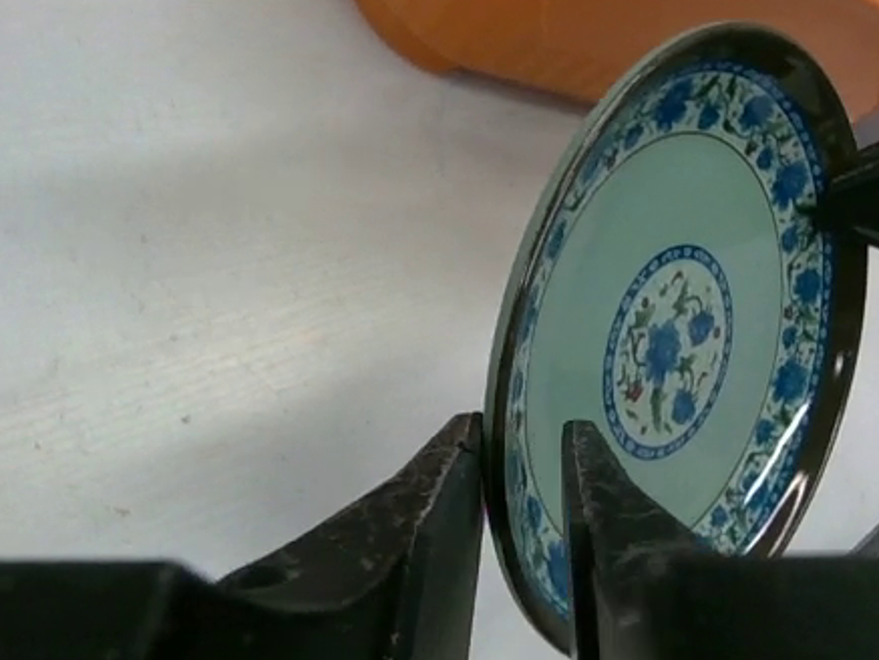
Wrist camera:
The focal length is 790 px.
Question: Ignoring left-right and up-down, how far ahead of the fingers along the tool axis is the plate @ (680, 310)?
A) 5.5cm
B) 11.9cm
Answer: A) 5.5cm

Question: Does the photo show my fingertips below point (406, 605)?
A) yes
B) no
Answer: B) no

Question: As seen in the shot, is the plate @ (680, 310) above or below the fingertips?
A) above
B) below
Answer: A) above

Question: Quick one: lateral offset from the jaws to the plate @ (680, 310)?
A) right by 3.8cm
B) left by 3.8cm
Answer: A) right by 3.8cm

